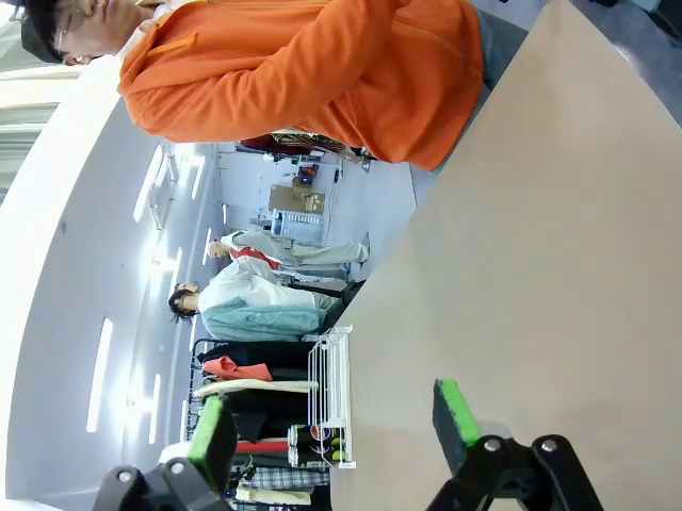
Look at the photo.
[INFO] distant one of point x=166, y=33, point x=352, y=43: point x=166, y=33
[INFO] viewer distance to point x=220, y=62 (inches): 22.3
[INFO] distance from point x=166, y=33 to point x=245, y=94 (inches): 10.0
